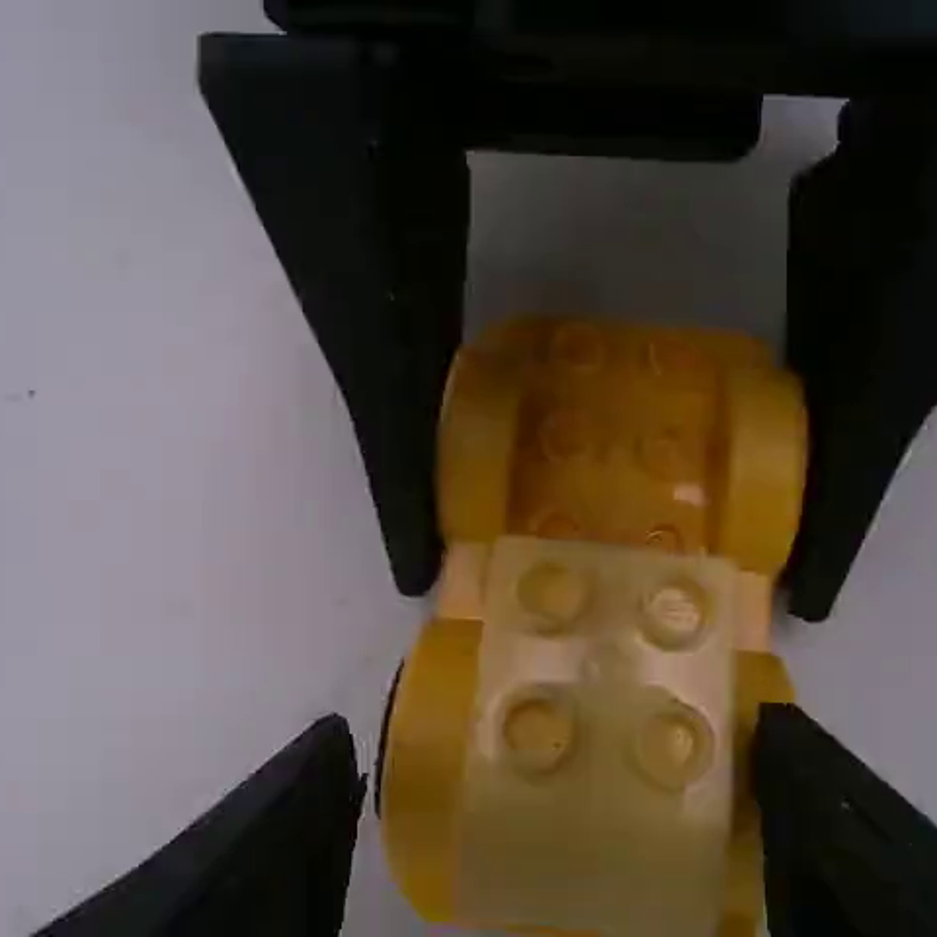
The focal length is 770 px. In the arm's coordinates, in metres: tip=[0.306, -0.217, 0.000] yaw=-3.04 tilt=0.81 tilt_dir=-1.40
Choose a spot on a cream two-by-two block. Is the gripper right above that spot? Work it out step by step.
Cream two-by-two block: at (596, 783)
Spot straight below the gripper: (557, 752)
Gap right in the picture ≈ 0.005 m
Gap up in the picture ≈ -0.003 m
Picture right, in the arm's axes = (cos(yaw), sin(yaw)) = (cos(-3.04), sin(-3.04)) = (-0.995, -0.101)
Picture up, in the arm's axes = (-sin(yaw), cos(yaw)) = (0.101, -0.995)
Move = gap right × picture right + gap up × picture up = 0.005 × (-0.995, -0.101) + (-0.003) × (0.101, -0.995) = (-0.005, 0.002) m
New position = tip + move = (0.306, -0.217) + (-0.005, 0.002) = (0.301, -0.215) m
Distance to move = √((-0.005)² + 0.002²) = 0.005 m
Lined up (within 0.02 m)? 0.005 < 0.02, so yes
